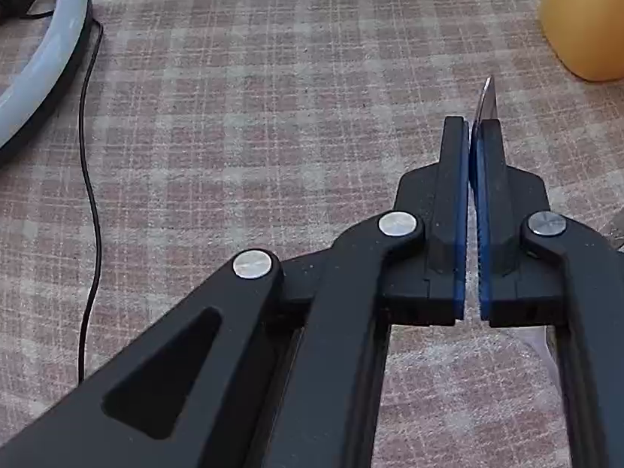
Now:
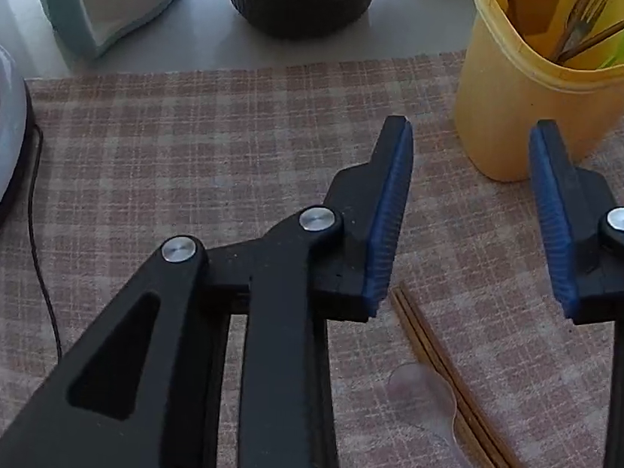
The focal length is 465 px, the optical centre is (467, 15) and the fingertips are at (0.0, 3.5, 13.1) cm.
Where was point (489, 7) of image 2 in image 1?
out of view
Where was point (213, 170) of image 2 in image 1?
[291, 58]
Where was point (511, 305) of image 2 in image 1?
[603, 203]
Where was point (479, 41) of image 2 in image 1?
out of view
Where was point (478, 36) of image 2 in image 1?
out of view
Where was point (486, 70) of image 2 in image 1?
out of view
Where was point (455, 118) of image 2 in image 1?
[541, 18]
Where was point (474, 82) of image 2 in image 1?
out of view
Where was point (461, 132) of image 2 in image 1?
[548, 31]
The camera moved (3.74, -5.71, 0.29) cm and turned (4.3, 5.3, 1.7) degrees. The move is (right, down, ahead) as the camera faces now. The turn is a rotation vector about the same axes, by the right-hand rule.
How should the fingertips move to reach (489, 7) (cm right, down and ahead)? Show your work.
In image 1: out of view, so can't triangulate
Depth: about 28.9 cm
Right of the camera = (x - centre x) * depth / focal length = (489 - 467) * 28.9 / 465 = 1.4 cm
Down from the camera = (y - centre y) * depth / focal length = (7 - 15) * 28.9 / 465 = -0.5 cm
Offset = (right, down, depth) - fingertips = (1.4, -0.5, 28.9) - (0.0, 3.5, 13.1) = (1.4, -4.0, 15.8) cm
Would closing now pinch that exact spot? no
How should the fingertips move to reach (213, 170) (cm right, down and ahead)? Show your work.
In image 1: (291, 58)
Lens distortion: too large to triangulate
Depth: about 28.9 cm
Right of the camera: about -18.6 cm
Down from the camera: about 11.3 cm
Offset = (right, down, depth) - fingertips = (-18.6, 11.3, 28.9) - (0.0, 3.5, 13.1) = (-18.6, 7.8, 15.8) cm
Would closing now pinch that exact spot? no
